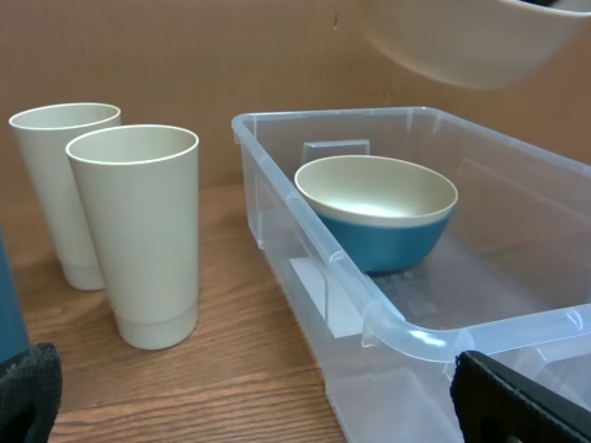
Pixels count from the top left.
Operator: Looking at the gripper, is the blue bowl located at 383,201 off to its left or its right?
Robot: Right.
Operator: Project the fingertip-to-blue bowl located at 383,201 vector onto the approach axis: how long is it?
Robot: Approx. 0.374 m.
